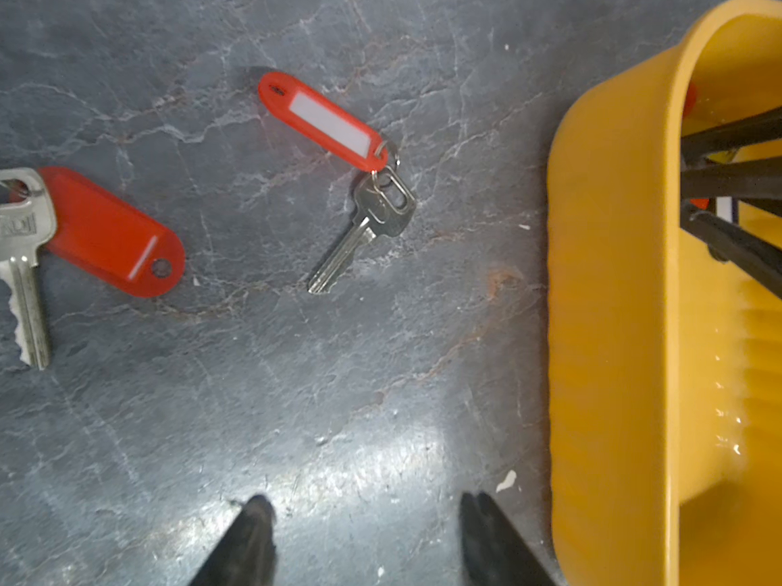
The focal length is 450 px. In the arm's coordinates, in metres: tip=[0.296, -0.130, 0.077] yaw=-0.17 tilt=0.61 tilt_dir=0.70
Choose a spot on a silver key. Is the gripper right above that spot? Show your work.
Silver key: pixel (13, 228)
Going straight down, the gripper lands at: (284, 405)
Error right in the image ≈ -0.077 m
Error up in the image ≈ 0.058 m
Image right, in the arm's axes = (cos(yaw), sin(yaw)) = (cos(-0.17), sin(-0.17)) = (0.986, -0.169)
Image up, in the arm's axes = (-sin(yaw), cos(yaw)) = (0.169, 0.986)
Move = error right · image right + error up · image up = -0.077 · (0.986, -0.169) + 0.058 · (0.169, 0.986) = (-0.066, 0.070) m
Goal = tip + move = (0.296, -0.130) + (-0.066, 0.070) = (0.230, -0.060) m
Distance to move = √((-0.066)² + 0.070²) = 0.096 m
Lined up (within 0.02 m)? 0.096 ≥ 0.02, so no
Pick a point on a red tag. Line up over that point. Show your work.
Red tag: pixel (292, 99)
Going straight down, the gripper lands at: (284, 405)
Error right in the image ≈ 0.001 m
Error up in the image ≈ 0.098 m
Image right, in the arm's axes = (cos(yaw), sin(yaw)) = (cos(-0.17), sin(-0.17)) = (0.986, -0.169)
Image up, in the arm's axes = (-sin(yaw), cos(yaw)) = (0.169, 0.986)
Move = error right · image right + error up · image up = 0.001 · (0.986, -0.169) + 0.098 · (0.169, 0.986) = (0.018, 0.096) m
Goal = tip + move = (0.296, -0.130) + (0.018, 0.096) = (0.314, -0.034) m
Distance to move = √(0.018² + 0.096²) = 0.098 m
Lined up to begin with (within 0.02 m)? 0.098 ≥ 0.02, so no
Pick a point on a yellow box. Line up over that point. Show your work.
Yellow box: pixel (733, 417)
Going straight down, the gripper lands at: (284, 405)
Error right in the image ≈ 0.252 m
Error up in the image ≈ -0.039 m
Image right, in the arm's axes = (cos(yaw), sin(yaw)) = (cos(-0.17), sin(-0.17)) = (0.986, -0.169)
Image up, in the arm's axes = (-sin(yaw), cos(yaw)) = (0.169, 0.986)
Move = error right · image right + error up · image up = 0.252 · (0.986, -0.169) + (-0.039) · (0.169, 0.986) = (0.242, -0.081) m
Goal = tip + move = (0.296, -0.130) + (0.242, -0.081) = (0.538, -0.211) m
Distance to move = √(0.242² + (-0.081)²) = 0.255 m
Lined up to begin with (within 0.02 m)? 0.255 ≥ 0.02, so no
